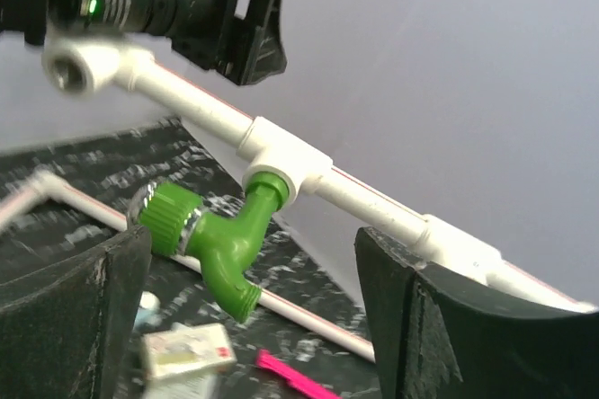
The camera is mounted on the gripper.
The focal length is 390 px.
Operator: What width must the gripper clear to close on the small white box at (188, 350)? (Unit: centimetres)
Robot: 5.9 cm
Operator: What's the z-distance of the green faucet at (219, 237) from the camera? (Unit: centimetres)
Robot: 20.5 cm
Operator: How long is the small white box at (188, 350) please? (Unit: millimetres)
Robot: 115 mm
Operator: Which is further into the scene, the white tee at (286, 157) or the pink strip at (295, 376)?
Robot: The pink strip
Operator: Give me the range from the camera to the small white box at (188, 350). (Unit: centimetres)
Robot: 49.9 cm
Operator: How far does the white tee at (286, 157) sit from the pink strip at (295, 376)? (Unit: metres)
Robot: 0.433 m
